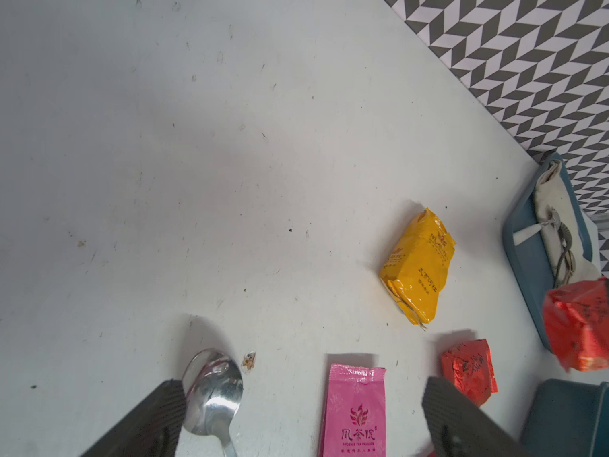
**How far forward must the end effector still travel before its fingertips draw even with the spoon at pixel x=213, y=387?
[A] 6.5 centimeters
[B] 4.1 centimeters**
B

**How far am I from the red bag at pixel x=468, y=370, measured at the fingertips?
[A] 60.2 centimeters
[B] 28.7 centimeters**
B

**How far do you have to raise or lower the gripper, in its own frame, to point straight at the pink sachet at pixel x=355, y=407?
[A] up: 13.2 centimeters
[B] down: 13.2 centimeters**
B

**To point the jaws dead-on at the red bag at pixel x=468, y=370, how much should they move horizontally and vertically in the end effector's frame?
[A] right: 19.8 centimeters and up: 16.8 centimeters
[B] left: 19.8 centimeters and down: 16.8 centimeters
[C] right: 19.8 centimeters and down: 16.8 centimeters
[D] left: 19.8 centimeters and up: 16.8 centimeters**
C

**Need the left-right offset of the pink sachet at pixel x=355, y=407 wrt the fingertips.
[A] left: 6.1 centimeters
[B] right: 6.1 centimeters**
B

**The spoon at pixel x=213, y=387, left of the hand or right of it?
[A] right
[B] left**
B

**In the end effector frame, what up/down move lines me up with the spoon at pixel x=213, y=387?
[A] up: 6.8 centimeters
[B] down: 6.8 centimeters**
B

